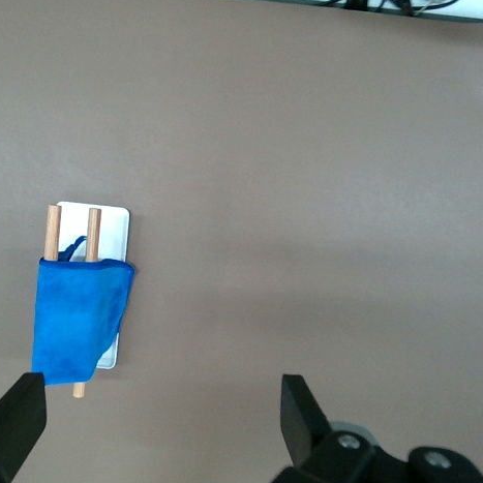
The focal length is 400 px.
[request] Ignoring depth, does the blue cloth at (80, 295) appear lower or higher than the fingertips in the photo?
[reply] higher
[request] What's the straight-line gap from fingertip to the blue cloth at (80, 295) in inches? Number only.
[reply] 13.4
